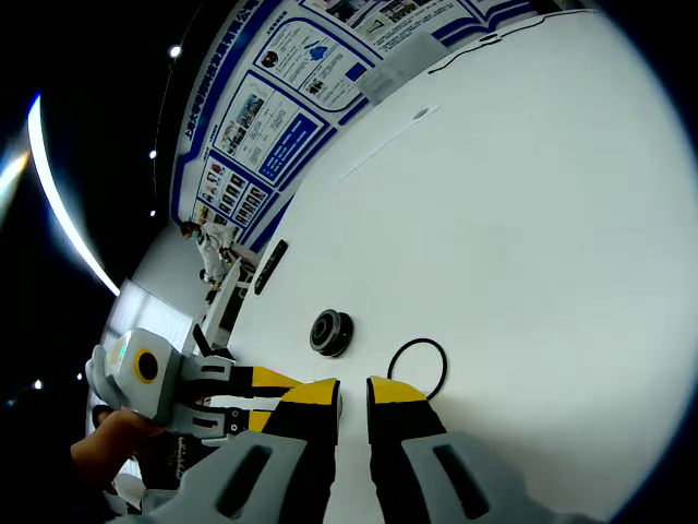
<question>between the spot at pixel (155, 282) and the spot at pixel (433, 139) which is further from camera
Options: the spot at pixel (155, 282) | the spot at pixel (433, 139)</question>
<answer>the spot at pixel (155, 282)</answer>
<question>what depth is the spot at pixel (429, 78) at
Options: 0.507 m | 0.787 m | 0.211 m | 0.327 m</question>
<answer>0.507 m</answer>
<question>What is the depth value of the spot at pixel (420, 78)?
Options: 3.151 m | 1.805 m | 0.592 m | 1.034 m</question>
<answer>0.592 m</answer>
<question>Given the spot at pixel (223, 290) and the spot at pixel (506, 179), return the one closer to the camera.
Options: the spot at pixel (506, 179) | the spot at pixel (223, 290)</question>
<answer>the spot at pixel (506, 179)</answer>
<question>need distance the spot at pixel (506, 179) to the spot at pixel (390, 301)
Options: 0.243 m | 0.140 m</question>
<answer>0.140 m</answer>
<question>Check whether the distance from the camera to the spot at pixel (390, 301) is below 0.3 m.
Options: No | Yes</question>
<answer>Yes</answer>
